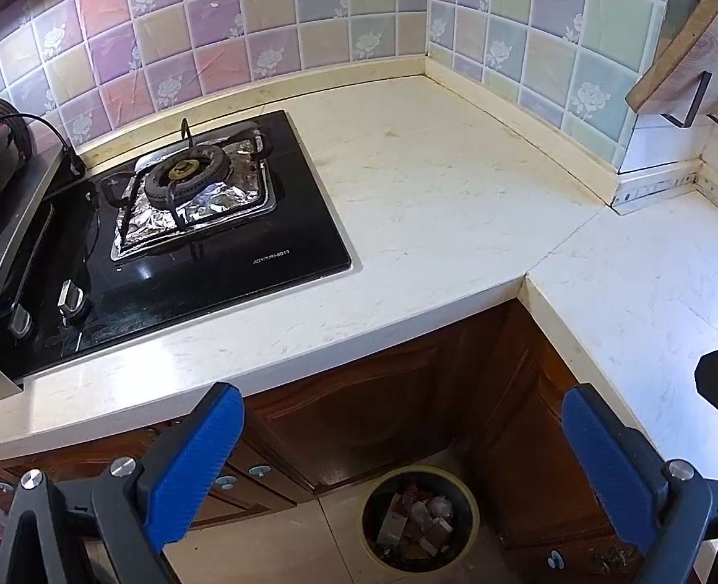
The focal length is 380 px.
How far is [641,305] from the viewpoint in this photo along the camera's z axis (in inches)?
11.97

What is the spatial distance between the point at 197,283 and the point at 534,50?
53.3 cm

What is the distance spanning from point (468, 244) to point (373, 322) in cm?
13.4

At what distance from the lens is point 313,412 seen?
460 millimetres

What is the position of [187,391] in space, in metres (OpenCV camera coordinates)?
(-0.148, 0.085, 0.298)

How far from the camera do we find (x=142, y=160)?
0.53m

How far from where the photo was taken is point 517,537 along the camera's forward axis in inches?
23.29

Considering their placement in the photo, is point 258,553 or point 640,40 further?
point 258,553

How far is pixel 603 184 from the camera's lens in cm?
40.1

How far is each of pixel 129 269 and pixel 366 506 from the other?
60.7 cm

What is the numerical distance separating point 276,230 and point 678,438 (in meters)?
0.44

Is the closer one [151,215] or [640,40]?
[640,40]

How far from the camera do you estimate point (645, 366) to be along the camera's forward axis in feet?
0.86

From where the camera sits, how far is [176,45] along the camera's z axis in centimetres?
51.8

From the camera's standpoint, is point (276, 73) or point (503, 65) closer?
point (503, 65)

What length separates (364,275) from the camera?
0.36m

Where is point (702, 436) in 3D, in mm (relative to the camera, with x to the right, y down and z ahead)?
(288, 131, 208)

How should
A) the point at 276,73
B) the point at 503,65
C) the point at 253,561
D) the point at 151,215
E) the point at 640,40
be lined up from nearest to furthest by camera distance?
the point at 640,40 → the point at 151,215 → the point at 503,65 → the point at 276,73 → the point at 253,561

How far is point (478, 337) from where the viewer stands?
17.71 inches

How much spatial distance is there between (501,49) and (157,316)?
23.77 inches

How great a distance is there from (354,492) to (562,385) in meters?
0.73

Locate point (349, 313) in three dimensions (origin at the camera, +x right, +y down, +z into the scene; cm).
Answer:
(-0.8, 1.8, 33.4)

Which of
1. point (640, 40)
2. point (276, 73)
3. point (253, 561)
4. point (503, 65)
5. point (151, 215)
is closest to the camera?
point (640, 40)
